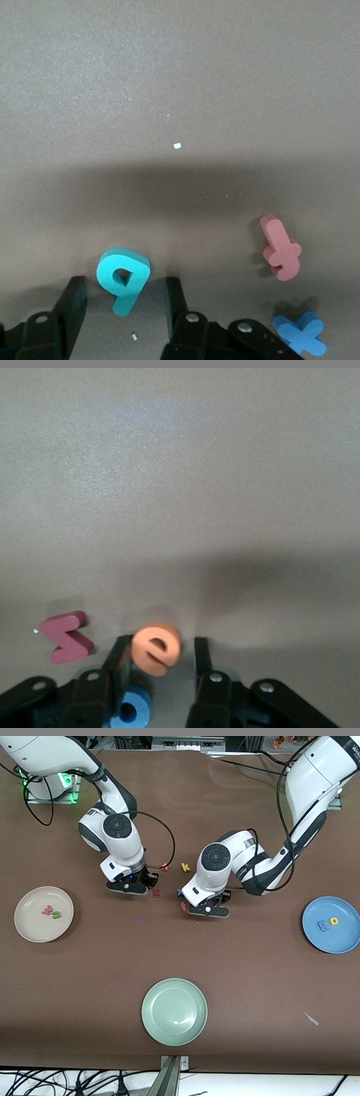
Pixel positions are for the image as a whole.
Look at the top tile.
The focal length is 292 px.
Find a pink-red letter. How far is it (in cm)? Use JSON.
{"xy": [280, 248], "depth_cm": 14.4}
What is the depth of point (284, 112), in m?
0.14
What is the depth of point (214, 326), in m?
0.12
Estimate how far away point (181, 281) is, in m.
0.15
